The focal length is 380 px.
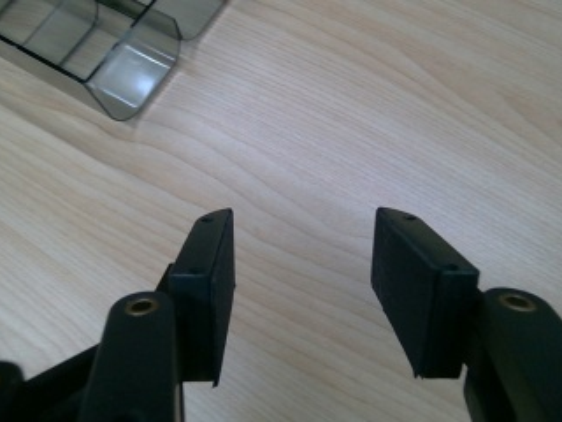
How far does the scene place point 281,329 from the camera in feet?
0.583

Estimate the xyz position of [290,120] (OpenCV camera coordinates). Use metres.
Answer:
(0.005, -0.049, 0.209)

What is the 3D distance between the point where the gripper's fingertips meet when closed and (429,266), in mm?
45

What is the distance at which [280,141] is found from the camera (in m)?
0.205

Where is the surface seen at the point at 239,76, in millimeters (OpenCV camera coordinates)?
(-24, -77, 218)

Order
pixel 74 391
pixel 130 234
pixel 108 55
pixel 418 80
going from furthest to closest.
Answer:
pixel 418 80
pixel 130 234
pixel 108 55
pixel 74 391

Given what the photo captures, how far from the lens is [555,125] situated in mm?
206

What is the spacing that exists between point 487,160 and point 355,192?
0.234ft

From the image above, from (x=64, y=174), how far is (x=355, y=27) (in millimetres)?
185

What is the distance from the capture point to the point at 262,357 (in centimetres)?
17.4

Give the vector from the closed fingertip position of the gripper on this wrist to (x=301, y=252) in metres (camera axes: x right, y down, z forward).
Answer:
(0.004, 0.014, 0.076)

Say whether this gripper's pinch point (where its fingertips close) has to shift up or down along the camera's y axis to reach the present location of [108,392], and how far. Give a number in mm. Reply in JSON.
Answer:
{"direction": "down", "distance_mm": 17}

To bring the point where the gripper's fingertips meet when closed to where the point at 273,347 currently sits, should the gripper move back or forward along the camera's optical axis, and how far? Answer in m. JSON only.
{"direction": "forward", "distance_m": 0.063}

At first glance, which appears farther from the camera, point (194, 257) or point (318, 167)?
point (318, 167)

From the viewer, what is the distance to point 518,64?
0.712 ft

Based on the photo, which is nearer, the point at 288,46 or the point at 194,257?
the point at 194,257

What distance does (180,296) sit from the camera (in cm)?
7.1

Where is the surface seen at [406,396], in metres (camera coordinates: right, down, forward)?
(0.055, 0.082, 0.170)

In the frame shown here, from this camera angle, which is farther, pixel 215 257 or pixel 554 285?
pixel 554 285

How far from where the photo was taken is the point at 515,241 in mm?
188

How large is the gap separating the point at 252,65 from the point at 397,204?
0.113 m

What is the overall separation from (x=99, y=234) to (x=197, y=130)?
0.075 m

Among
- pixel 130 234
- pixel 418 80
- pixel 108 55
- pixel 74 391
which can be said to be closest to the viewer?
pixel 74 391

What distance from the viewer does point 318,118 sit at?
20.9cm

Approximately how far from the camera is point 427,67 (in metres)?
0.217

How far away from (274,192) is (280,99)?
0.181 ft

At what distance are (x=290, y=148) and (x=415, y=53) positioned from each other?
9.3 cm
